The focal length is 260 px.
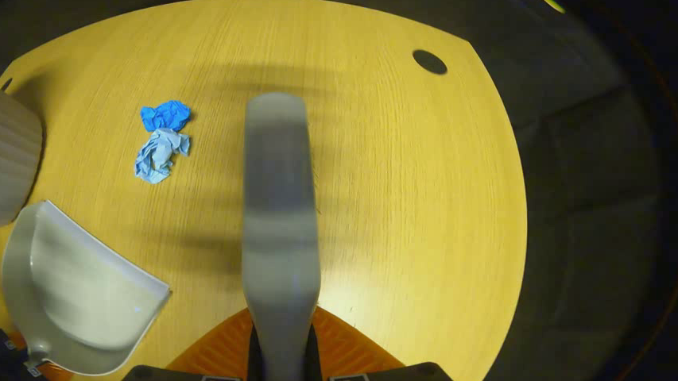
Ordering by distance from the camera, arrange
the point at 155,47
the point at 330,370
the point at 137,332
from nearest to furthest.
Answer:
the point at 330,370 → the point at 137,332 → the point at 155,47

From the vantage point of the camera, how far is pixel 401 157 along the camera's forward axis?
24.3 centimetres

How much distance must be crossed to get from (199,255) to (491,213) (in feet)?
1.011

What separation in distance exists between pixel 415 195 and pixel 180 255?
221mm

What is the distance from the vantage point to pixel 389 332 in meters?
0.199

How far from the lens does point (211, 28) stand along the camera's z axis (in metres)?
0.242

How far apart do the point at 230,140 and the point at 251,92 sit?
65 millimetres

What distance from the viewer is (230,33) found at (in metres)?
0.244

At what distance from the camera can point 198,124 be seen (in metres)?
0.209

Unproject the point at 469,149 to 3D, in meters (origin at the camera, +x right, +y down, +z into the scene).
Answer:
(0.157, -0.056, 0.271)

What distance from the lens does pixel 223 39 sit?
240 millimetres

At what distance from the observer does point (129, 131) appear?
192mm

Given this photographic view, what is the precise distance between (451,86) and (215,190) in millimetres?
322

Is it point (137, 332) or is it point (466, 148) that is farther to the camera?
point (466, 148)

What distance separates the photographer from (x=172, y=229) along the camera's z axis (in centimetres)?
18.0

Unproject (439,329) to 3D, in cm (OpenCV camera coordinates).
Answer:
(11.3, 15.3, 20.9)

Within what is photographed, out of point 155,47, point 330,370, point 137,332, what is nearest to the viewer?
point 330,370

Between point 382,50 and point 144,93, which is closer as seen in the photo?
point 144,93

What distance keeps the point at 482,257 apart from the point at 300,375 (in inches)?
9.25

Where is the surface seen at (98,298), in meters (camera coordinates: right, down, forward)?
(-0.236, 0.124, 0.146)

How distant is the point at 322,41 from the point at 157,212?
28.6 centimetres

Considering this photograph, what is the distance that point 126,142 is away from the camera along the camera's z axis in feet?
0.619
